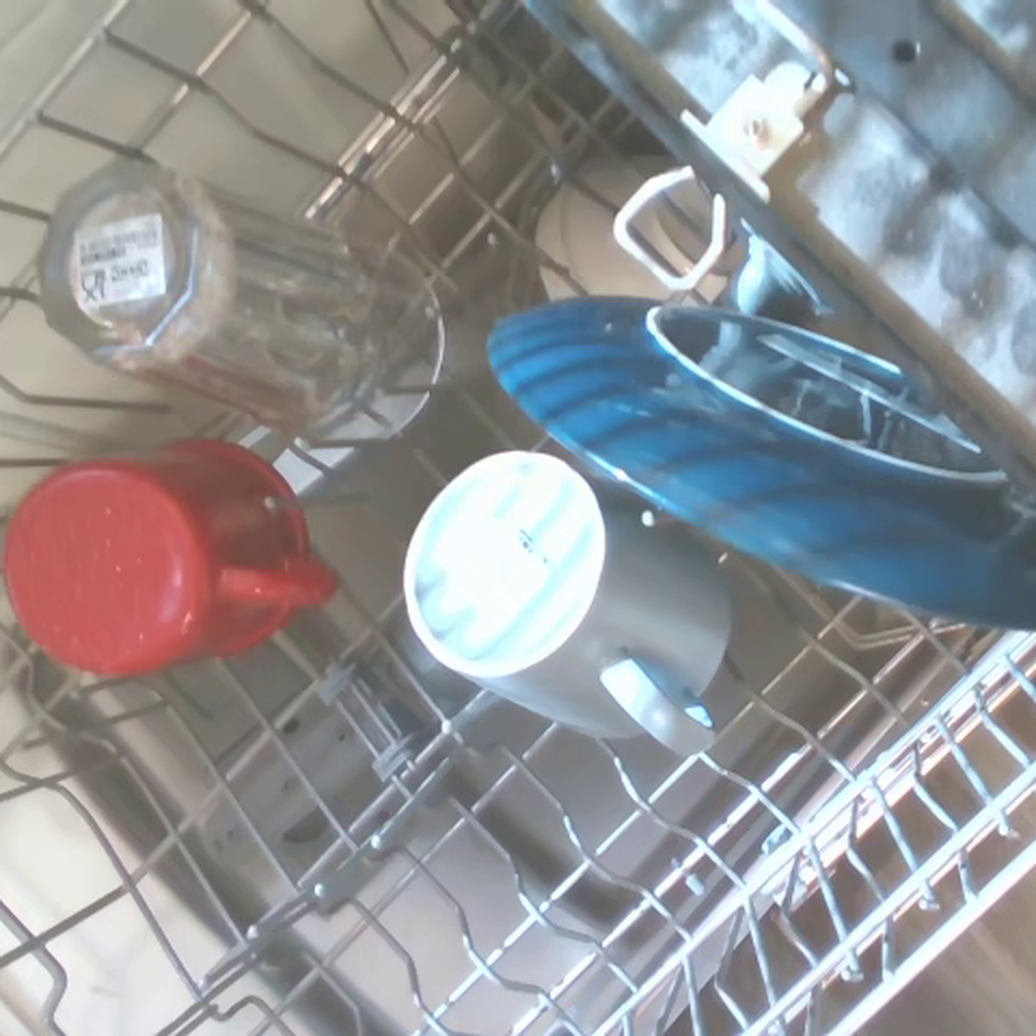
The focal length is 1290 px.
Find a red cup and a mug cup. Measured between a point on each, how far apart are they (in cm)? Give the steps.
Red cup: at (134, 557), depth ≈ 46.7 cm
Mug cup: at (547, 603), depth ≈ 40.7 cm
Offset across the image ≈ 15.4 cm
Depth offset = 46.7 − 40.7 = 6.0 cm
Distance = √(offset across the image² + depth offset²) = √(15.4² + 6.0²) = 16.5 cm
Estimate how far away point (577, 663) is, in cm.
41.0
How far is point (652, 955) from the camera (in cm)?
54.5
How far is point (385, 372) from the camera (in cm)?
50.7
